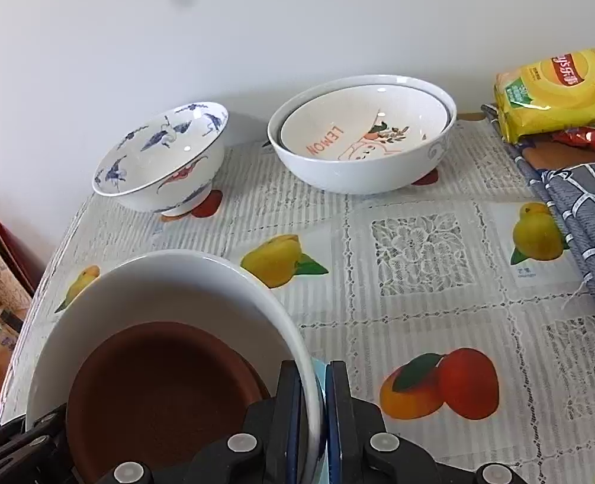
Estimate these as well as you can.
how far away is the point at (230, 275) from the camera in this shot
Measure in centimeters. 12 cm.
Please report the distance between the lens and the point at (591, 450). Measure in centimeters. 15 cm.
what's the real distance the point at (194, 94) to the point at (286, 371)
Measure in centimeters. 45 cm.
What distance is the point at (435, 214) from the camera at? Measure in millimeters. 311 mm.
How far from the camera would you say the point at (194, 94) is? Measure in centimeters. 46 cm.
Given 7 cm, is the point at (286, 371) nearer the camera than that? No.
